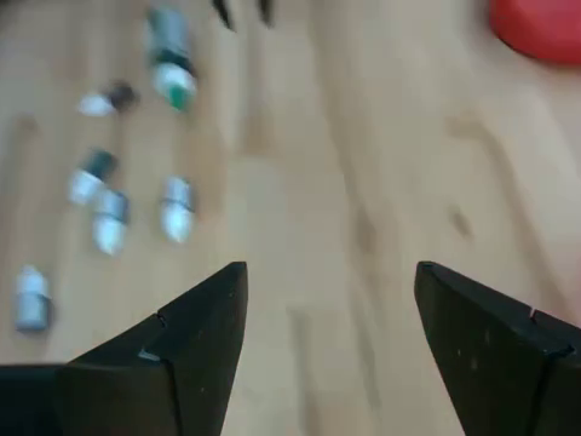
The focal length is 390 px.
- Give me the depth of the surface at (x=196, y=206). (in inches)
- From the lens, the surface at (x=196, y=206) is about 12.4 in away.
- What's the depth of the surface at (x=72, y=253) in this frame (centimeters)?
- Looking through the camera, the surface at (x=72, y=253) is about 31.6 cm away.
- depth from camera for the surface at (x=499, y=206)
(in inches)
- Along the camera's viewing axis, the surface at (x=499, y=206) is 10.9 in out.
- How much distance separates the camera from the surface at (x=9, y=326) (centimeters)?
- The surface at (x=9, y=326) has a depth from the camera of 29.8 cm.
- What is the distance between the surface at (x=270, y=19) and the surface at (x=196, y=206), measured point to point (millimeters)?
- In the real scene, the surface at (x=270, y=19) and the surface at (x=196, y=206) are separated by 210 mm, point to point.
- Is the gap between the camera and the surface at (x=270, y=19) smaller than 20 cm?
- no
